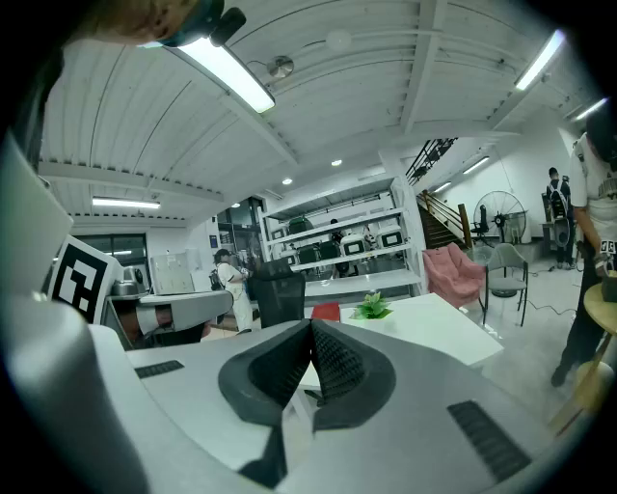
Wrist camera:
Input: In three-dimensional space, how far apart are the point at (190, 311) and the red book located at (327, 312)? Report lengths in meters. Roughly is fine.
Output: Best guess: 0.84 m.
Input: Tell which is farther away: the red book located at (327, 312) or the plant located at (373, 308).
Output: The red book, I'd say.
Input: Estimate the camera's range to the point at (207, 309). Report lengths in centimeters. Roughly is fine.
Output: Estimated at 13 cm.
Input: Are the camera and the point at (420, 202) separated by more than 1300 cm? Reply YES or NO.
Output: NO
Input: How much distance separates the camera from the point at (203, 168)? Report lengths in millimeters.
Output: Depth: 1895 mm.
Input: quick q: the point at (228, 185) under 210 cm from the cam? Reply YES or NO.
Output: NO
